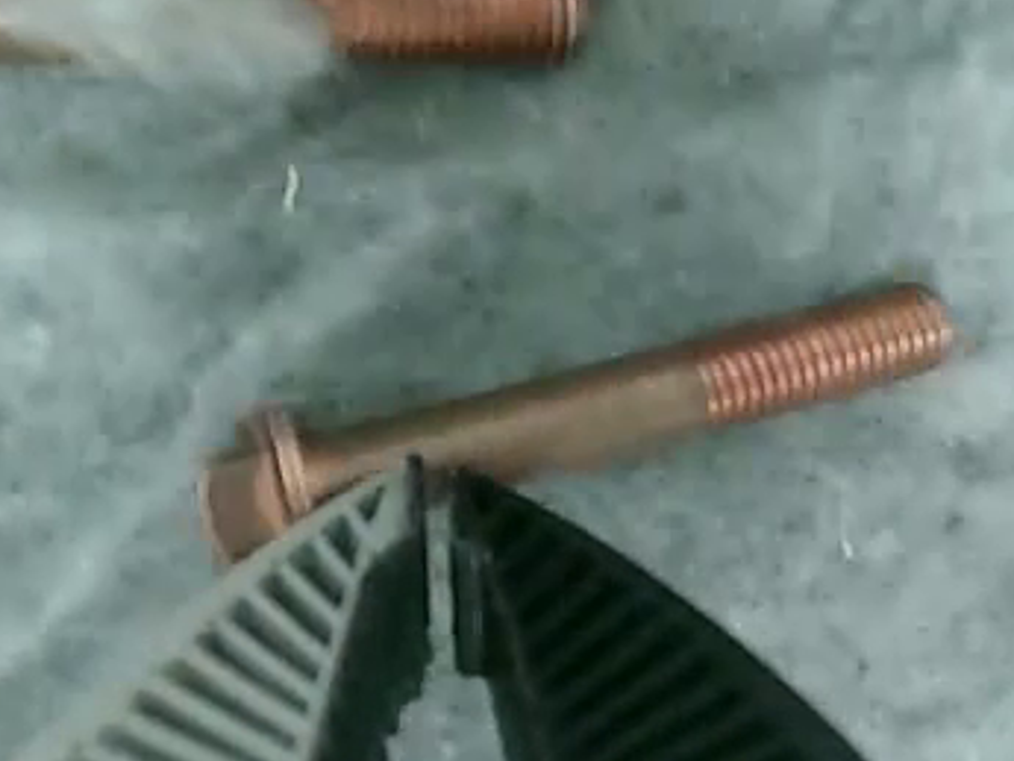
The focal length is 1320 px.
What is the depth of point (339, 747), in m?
0.094
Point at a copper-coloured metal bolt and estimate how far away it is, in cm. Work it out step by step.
Location: (583, 409)
Endpoints: (202, 496), (945, 306)
Apparent size = sqrt((945 - 202)^2 + (496 - 306)^2) = 767 px
Actual size: about 7.4 cm
Distance from the camera = focal length * actual size / apparent size = 1320 * 7.4 / 767 = 12.7 cm
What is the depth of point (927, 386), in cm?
13.5
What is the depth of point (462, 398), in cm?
13.0
